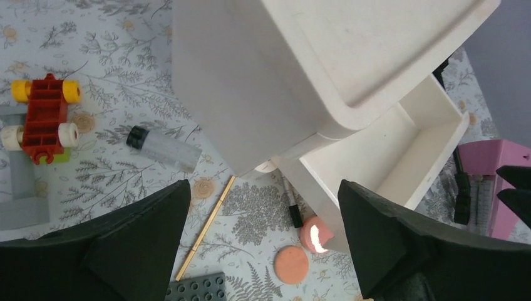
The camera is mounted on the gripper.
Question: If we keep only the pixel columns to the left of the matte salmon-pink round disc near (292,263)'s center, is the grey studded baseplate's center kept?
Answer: yes

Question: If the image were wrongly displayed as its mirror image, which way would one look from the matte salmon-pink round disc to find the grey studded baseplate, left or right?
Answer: right

